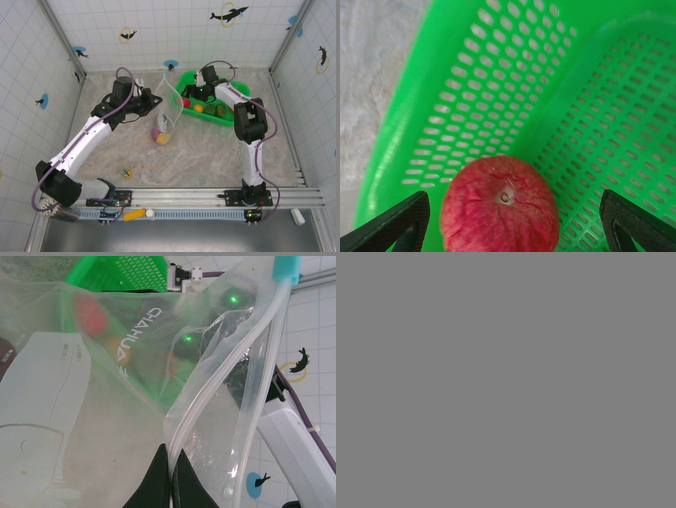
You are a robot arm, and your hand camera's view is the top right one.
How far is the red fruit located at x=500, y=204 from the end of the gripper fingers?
Close to 1.5cm.
